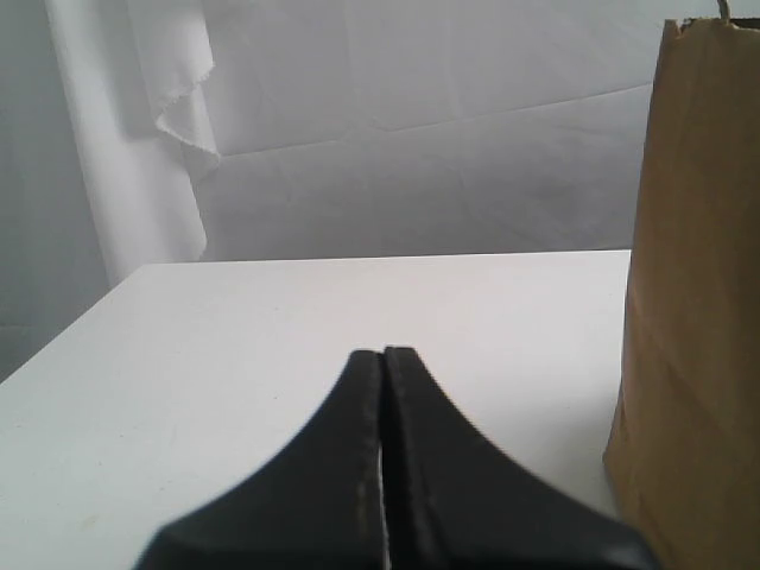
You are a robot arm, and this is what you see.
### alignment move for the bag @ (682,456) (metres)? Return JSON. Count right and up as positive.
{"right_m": 0.129, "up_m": -0.097}

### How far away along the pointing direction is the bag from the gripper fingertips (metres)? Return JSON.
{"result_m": 0.107}

